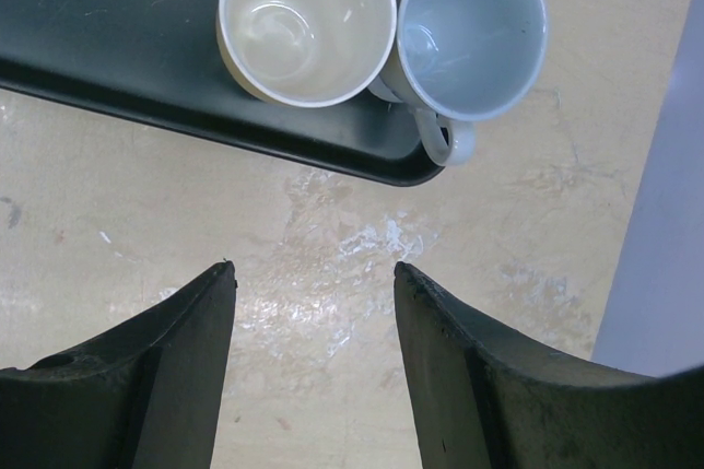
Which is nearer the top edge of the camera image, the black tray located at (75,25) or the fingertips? The black tray located at (75,25) is nearer the top of the camera image than the fingertips.
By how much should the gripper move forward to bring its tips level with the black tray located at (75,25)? 0.186 metres from the fingertips.
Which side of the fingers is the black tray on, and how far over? Best guess: 0.139 metres left.
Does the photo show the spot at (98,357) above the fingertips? No.
